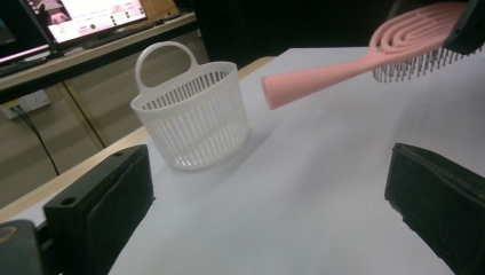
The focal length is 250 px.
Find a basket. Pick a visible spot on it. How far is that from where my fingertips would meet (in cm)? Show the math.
Where the fingertips would meet: at (264, 154), depth ≈ 11.4 cm
Basket: at (191, 112), depth ≈ 26.0 cm
Ahead = object depth − fingertip depth = 26.0 − 11.4 = 14.6 cm
Right of the fingertips ≈ -6.4 cm
Down from the fingertips ≈ -3.3 cm
Straight-line distance = √(ahead² + right² + down²) = √(14.6² + (-6.4)² + (-3.3)²) = 16.3 cm
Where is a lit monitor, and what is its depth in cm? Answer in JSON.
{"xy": [90, 14], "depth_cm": 147.8}
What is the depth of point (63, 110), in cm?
122.3
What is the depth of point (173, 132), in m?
0.27
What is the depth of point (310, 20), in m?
1.15
